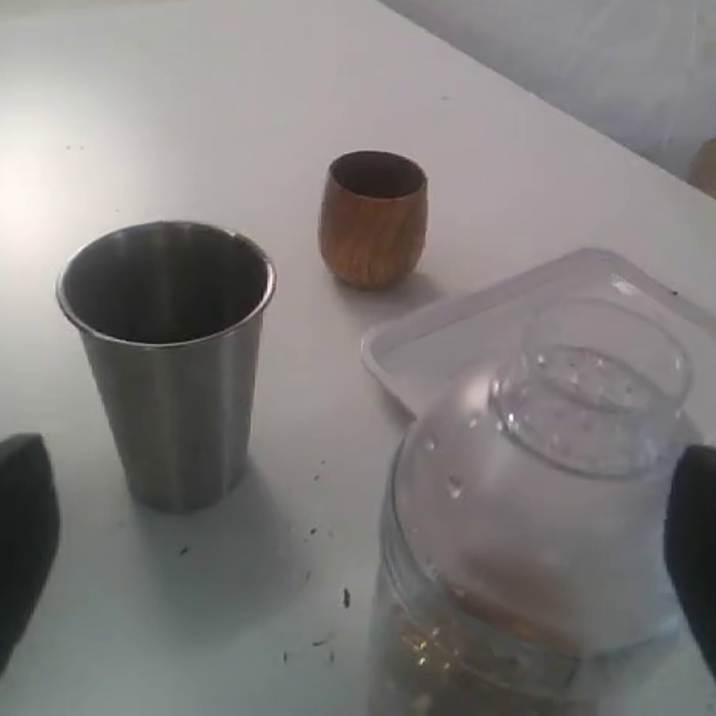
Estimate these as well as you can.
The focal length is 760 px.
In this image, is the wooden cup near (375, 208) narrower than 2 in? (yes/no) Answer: no
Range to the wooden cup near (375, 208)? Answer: 489 mm
